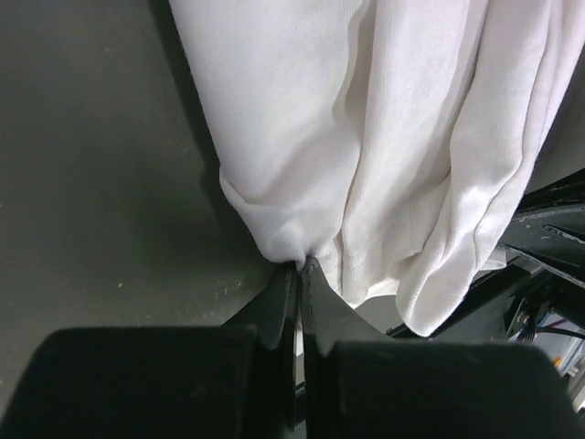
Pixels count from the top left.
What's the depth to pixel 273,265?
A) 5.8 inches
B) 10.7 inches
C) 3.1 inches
A

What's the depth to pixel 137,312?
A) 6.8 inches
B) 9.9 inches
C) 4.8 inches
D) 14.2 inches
C

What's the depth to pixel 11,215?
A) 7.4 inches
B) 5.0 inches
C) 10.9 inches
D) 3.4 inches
D

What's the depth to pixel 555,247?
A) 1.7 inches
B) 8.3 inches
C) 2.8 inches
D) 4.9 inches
B

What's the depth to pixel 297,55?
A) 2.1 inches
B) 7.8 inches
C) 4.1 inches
C

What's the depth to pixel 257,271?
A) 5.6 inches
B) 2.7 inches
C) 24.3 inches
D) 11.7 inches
A

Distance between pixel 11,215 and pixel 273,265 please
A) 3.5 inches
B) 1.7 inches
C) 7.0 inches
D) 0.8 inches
A

